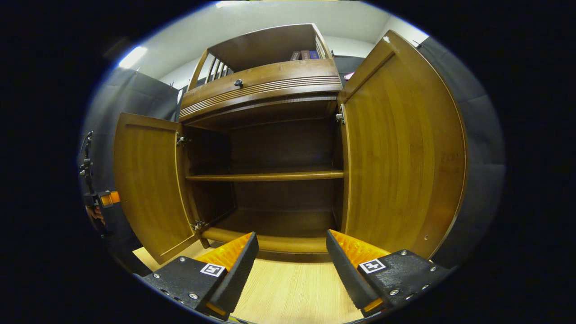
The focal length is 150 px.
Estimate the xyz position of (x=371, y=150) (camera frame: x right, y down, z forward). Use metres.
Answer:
(0.127, -0.026, 0.195)

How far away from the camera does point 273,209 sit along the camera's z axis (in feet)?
2.533

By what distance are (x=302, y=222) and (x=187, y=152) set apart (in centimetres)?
58.6

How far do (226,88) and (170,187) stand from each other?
1.331 feet

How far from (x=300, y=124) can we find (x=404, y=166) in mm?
604

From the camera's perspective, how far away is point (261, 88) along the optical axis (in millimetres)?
326

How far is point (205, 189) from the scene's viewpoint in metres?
0.543

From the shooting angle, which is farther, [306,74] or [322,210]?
[322,210]

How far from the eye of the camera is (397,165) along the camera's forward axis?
0.424ft

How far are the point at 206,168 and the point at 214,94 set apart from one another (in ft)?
1.181

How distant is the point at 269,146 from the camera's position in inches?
27.69

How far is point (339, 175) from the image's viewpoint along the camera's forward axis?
1.102 feet

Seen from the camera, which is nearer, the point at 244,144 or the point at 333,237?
the point at 333,237

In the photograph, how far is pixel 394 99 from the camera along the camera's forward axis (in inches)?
4.31

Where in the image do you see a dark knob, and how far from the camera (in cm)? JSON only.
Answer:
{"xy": [238, 83], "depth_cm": 32.2}

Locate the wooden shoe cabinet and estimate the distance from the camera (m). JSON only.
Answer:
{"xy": [265, 90], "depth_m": 0.325}

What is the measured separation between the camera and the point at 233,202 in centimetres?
76.7

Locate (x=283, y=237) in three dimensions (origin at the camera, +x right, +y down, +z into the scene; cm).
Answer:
(-2.1, 31.1, 48.4)

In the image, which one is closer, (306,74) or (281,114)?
(306,74)
